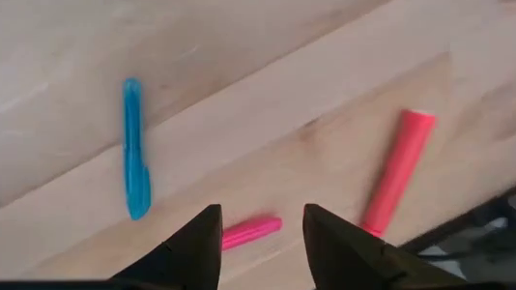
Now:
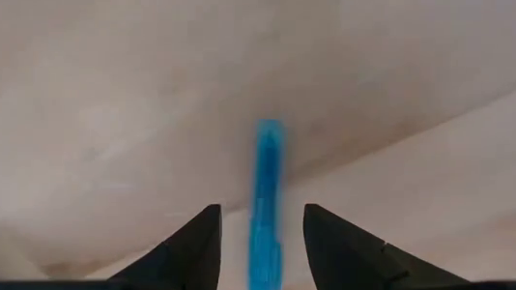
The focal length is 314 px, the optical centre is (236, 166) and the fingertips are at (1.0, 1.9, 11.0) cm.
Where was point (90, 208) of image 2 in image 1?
out of view
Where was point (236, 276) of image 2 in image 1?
[118, 198]
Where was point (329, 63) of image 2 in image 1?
[167, 41]
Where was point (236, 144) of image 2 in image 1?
[107, 96]
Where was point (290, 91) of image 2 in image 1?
[142, 59]
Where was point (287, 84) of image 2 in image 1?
[140, 54]
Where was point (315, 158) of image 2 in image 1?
[164, 104]
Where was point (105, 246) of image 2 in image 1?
[2, 186]
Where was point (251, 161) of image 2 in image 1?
[119, 109]
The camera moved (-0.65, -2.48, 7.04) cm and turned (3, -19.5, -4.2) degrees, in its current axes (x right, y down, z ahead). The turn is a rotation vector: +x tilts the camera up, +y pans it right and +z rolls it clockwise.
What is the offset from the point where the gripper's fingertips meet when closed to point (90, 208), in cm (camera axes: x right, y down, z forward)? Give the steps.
Match in image 1: out of view, so can't triangulate
Estimated depth ~ 15.1 cm
Right of the camera = (x - centre x) * depth / focal length = (90 - 236) * 15.1 / 314 = -7.0 cm
Down from the camera = (y - centre y) * depth / focal length = (208 - 166) * 15.1 / 314 = 2.0 cm
From the fingertips = (right, down, depth) - fingertips = (-7.0, 2.0, 15.1) - (1.0, 1.9, 11.0) = (-8.0, 0.1, 4.1) cm
Between the fingers? no
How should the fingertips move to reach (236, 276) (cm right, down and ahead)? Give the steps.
Match in image 1: (118, 198)
Lens distortion: small
With the camera's turn undone = (118, 198) rotated by (-3, 19.5, 4.2) degrees = (227, 208)
Parallax in y = 208 - 276 = -68 px
Pixels from centre = 208 - 166 = 42 px
Depth = (focal length * move down - pixels from centre * move ahead) / parallax = (314 * (-2.48) - 42 * 7.04) / (-68) = (-778.72 - 295.68) / (-68) = -1074.4 / (-68) = 15.8 cm
Right of the camera = (x - centre x) * depth / focal length = (236 - 236) * 15.8 / 314 = 0.0 cm
Down from the camera = (y - centre y) * depth / focal length = (276 - 166) * 15.8 / 314 = 5.5 cm
From the fingertips = (right, down, depth) - fingertips = (0.0, 5.5, 15.8) - (1.0, 1.9, 11.0) = (-1.0, 3.6, 4.8) cm
Between the fingers? no
